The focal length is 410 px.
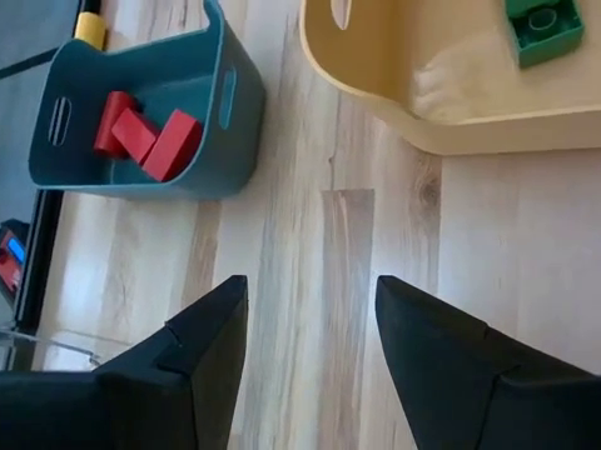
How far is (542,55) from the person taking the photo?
0.809ft

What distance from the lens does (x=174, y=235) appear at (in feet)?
1.179

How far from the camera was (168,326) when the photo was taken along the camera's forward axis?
0.246 ft

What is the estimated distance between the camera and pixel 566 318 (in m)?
0.227

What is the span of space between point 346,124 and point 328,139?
1.7 cm

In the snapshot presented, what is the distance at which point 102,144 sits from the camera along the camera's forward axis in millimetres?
382

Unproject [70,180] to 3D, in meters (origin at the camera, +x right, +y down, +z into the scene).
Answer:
(-0.219, -0.042, 0.371)

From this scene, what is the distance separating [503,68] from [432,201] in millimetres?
94

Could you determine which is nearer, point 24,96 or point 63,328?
point 63,328

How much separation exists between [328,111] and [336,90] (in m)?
0.018

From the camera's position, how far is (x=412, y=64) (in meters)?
0.288

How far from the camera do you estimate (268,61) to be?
1.157 ft

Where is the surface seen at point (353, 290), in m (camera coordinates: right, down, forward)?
(0.036, 0.045, 0.280)

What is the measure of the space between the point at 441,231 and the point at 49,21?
2658 mm

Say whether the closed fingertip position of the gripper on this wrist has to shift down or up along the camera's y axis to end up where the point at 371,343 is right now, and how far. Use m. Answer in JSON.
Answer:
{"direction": "down", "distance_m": 0.057}

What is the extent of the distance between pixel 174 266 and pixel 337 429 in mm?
188

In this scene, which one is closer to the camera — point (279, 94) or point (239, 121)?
point (239, 121)

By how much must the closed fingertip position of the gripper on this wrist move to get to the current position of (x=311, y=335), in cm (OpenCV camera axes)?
(0.4, 5.8, 17.6)

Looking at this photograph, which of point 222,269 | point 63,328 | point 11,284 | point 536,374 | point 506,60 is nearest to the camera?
point 536,374

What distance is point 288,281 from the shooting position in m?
0.302

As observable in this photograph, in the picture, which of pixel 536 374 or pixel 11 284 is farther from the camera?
pixel 11 284

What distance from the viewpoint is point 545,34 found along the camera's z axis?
24.0 cm

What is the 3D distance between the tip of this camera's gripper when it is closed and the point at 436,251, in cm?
17.3

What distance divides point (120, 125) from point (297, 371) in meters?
0.273

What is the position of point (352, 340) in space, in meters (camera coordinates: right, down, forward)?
(0.034, 0.078, 0.273)

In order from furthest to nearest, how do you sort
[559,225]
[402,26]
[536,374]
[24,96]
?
[24,96]
[402,26]
[559,225]
[536,374]

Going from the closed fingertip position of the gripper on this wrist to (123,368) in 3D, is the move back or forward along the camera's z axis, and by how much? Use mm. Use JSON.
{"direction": "back", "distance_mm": 51}
